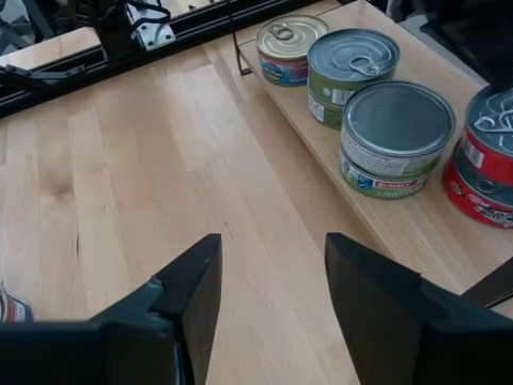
Q1. Stitching this image onto the left end of a panorama, would the silver lid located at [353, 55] sit nearer the stitch line than the far edge?
A1. Yes

Q2. Which side of the gripper, from the camera's view, would an incorrect description put the silver lid on, left or right?
A2. Left

